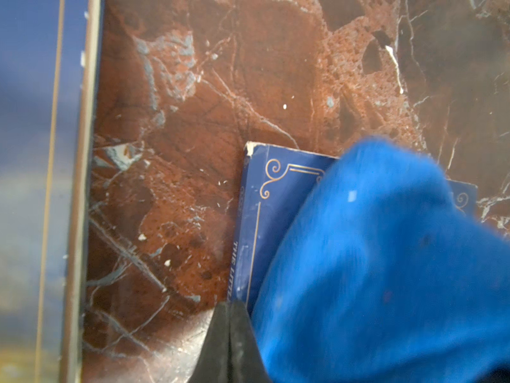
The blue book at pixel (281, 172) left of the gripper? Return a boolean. False
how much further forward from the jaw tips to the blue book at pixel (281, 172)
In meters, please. 0.027 m.
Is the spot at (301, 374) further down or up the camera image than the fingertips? Down.
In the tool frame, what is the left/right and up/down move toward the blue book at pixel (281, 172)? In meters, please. Right: 0.023 m, up: 0.051 m.
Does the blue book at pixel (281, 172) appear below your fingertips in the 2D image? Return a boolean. False.
